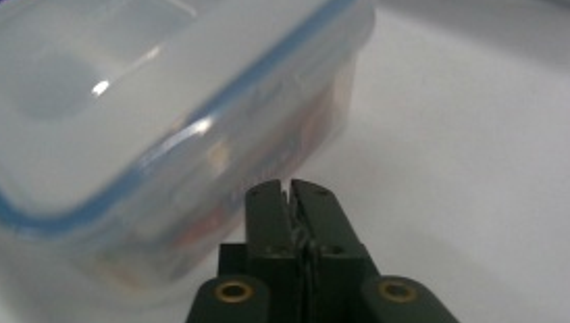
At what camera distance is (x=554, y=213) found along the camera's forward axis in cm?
16.0

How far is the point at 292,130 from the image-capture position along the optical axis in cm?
15.2

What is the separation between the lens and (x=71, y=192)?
9.4 cm

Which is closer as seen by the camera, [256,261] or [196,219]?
[256,261]

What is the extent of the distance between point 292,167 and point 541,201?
87mm

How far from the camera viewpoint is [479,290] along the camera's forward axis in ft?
0.481

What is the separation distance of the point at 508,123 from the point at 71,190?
0.518 feet

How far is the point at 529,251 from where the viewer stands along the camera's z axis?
0.501 feet

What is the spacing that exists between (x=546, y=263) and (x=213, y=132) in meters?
0.117

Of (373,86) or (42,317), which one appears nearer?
(42,317)

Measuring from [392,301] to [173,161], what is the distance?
2.18 inches

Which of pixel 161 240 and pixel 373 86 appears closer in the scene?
pixel 161 240

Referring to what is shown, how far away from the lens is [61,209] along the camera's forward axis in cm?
9.2

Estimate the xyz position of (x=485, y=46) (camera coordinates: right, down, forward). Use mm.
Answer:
(85, -48, 203)

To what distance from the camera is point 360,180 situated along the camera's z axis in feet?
0.557

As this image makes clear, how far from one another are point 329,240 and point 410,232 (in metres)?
0.084

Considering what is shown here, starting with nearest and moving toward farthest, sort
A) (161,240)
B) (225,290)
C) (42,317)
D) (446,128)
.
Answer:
(225,290)
(161,240)
(42,317)
(446,128)

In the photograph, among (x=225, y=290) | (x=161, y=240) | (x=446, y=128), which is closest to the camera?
(x=225, y=290)

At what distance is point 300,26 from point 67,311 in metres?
0.121

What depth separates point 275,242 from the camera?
8.2cm

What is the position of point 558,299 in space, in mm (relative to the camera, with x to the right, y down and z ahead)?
(84, 43, 144)

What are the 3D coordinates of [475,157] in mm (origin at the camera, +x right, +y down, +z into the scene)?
(70, -1, 173)

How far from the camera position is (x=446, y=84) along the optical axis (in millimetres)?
193
